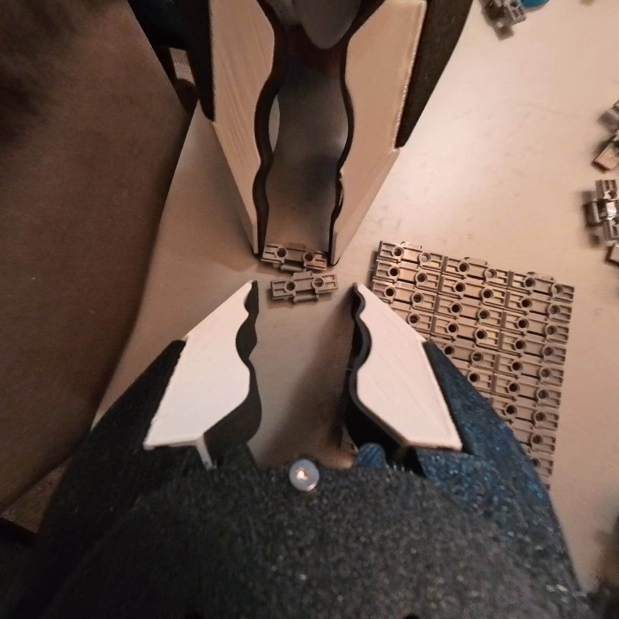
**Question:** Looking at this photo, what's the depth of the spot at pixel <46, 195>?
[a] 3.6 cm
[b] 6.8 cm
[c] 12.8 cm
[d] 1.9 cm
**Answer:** c

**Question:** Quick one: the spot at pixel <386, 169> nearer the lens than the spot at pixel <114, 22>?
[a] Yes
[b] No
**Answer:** a

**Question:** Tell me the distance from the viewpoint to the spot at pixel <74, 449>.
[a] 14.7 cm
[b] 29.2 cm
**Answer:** a

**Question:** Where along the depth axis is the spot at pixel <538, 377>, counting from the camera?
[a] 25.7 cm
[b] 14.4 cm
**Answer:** b

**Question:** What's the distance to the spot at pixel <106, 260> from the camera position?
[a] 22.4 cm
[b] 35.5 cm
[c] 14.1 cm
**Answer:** c

